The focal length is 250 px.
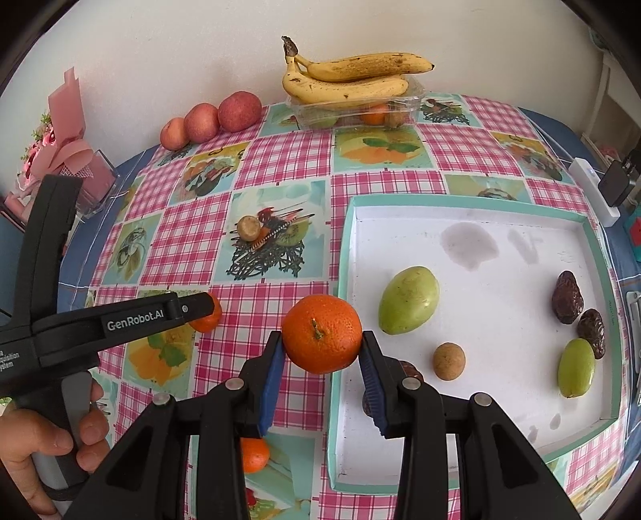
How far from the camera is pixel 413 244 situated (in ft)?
0.679

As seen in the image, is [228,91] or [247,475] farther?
[228,91]

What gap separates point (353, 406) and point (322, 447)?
0.042m

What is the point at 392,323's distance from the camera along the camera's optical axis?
0.156m

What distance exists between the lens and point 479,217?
19.8cm

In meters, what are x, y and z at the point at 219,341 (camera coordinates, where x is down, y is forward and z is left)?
(0.060, 0.205, 0.091)

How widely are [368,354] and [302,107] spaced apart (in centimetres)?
29.1

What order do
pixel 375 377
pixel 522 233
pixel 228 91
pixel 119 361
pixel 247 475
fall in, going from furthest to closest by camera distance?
1. pixel 228 91
2. pixel 119 361
3. pixel 522 233
4. pixel 247 475
5. pixel 375 377

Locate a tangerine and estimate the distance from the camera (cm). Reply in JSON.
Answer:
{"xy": [321, 333], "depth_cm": 10.3}

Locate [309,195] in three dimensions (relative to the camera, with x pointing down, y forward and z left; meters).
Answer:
(-0.085, 0.254, 0.010)

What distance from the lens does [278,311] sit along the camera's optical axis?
207mm

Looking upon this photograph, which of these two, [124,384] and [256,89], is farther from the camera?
[256,89]

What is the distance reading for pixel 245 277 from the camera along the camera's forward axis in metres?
0.228

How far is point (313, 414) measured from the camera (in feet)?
0.543

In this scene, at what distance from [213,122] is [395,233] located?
1.229 feet

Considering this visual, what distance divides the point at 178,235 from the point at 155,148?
379mm

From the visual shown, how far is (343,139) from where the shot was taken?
28.8 cm

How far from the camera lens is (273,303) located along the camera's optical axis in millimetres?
211

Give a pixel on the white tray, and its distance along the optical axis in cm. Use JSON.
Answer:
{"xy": [481, 208], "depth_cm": 19.0}
